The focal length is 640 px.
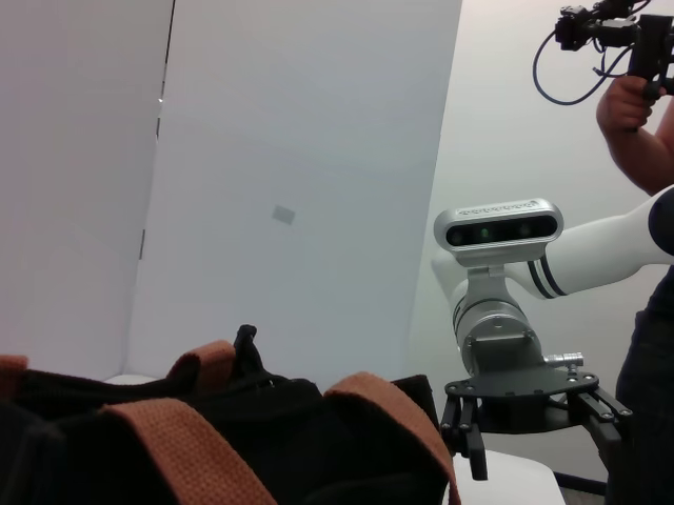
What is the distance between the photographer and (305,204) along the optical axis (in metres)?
0.918

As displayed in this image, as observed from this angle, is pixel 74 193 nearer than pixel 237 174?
Yes

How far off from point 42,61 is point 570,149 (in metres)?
1.816

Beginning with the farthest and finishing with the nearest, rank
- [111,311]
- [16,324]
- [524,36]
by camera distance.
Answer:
1. [524,36]
2. [111,311]
3. [16,324]

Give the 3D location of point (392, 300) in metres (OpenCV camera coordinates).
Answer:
(0.089, 0.064, 0.912)

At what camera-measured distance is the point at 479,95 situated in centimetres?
213.9

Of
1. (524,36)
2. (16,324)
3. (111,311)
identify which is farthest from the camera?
(524,36)

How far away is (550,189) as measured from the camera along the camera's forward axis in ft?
6.984

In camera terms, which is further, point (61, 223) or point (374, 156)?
point (374, 156)

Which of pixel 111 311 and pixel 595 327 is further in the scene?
pixel 595 327

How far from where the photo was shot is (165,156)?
931 mm

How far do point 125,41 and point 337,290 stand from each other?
431 millimetres

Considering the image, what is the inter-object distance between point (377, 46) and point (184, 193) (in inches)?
13.60

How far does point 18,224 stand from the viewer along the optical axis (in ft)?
2.174

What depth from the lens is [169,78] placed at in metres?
0.931

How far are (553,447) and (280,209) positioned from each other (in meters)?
1.658

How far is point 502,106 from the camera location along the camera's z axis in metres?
2.133

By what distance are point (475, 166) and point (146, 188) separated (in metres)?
1.448

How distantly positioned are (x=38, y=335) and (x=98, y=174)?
209mm

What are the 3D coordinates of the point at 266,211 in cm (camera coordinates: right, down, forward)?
(-9.1, -6.3, 92.1)

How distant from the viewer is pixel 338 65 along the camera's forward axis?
0.915m

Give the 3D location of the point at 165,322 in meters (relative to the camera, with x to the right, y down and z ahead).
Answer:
(-0.237, 0.097, 0.931)

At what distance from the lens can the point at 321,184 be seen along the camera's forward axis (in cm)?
91.6
